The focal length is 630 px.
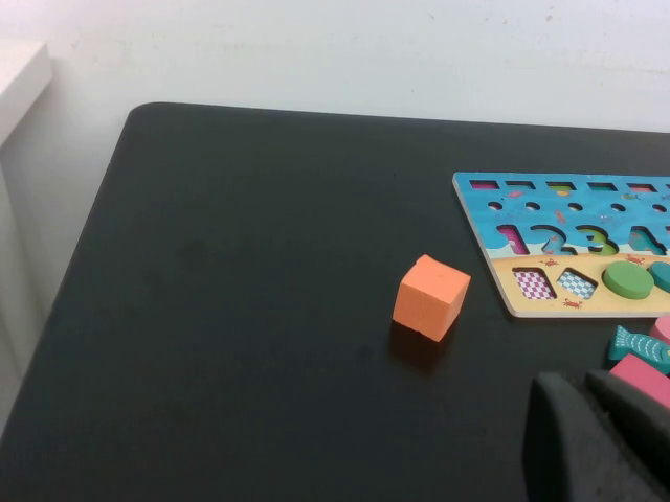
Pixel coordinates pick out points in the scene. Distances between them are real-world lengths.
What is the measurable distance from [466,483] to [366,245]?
20.0cm

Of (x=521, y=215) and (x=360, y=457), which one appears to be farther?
(x=521, y=215)

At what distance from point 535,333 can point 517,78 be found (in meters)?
0.354

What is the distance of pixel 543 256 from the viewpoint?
47.0cm

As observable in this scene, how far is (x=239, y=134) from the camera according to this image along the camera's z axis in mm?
594

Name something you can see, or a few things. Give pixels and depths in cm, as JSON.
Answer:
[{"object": "pink cube", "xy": [645, 377], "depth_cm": 34.4}]

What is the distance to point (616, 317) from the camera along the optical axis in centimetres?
42.7

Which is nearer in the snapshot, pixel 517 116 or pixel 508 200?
pixel 508 200

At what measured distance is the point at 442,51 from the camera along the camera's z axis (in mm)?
645

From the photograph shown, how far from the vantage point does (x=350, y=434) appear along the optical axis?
33.1 cm

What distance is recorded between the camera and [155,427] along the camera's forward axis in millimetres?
325

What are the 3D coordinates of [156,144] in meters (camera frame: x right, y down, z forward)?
(-0.159, -0.099, 0.562)

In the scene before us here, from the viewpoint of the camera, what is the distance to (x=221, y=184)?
1.705 ft

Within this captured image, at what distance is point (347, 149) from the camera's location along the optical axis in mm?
590

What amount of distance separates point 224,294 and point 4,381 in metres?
0.421

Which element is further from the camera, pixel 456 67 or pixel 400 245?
pixel 456 67

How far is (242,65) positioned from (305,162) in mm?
149

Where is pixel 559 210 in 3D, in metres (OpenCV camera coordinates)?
(0.183, -0.039, 0.527)
